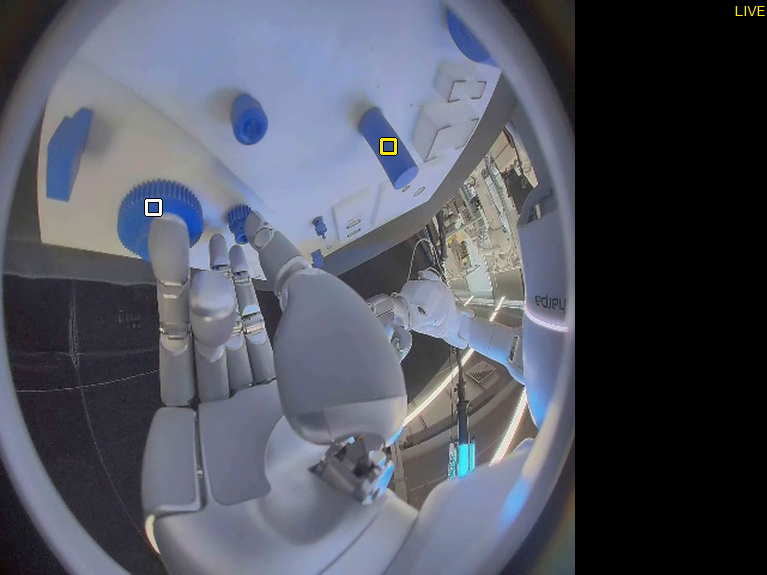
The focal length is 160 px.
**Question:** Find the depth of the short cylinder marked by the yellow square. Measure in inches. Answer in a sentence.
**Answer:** Measured from the camera, the short cylinder marked by the yellow square is 2.3 inches away.

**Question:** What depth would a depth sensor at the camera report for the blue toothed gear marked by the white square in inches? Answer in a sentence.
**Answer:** The blue toothed gear marked by the white square has a depth from the camera of 2.6 inches.

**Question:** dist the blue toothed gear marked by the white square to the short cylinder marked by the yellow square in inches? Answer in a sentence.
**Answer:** The direct distance between the blue toothed gear marked by the white square and the short cylinder marked by the yellow square works out to 4.9 inches.

